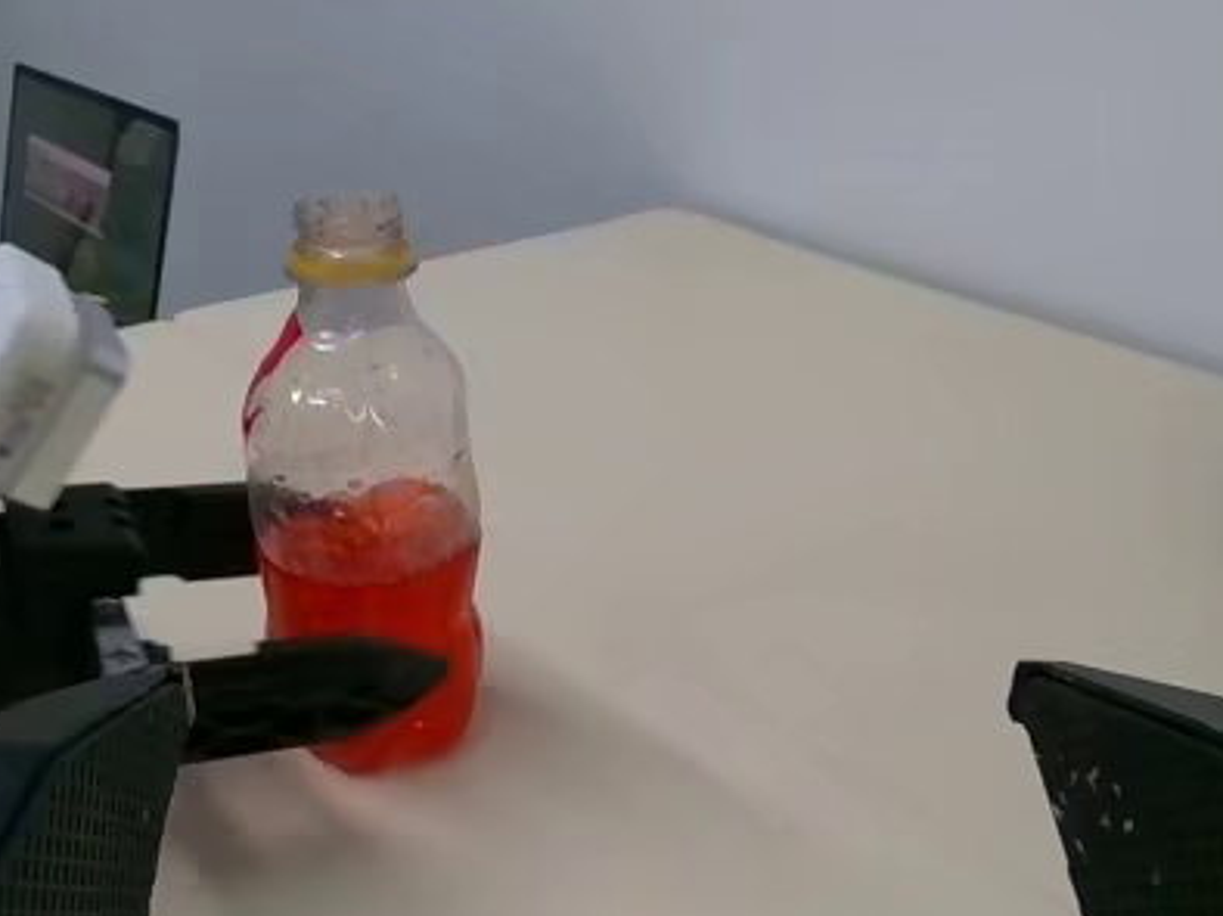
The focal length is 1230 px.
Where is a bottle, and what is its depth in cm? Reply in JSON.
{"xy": [355, 417], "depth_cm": 29.1}
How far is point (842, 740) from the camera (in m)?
0.357
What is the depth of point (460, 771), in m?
0.346
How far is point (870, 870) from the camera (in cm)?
31.4
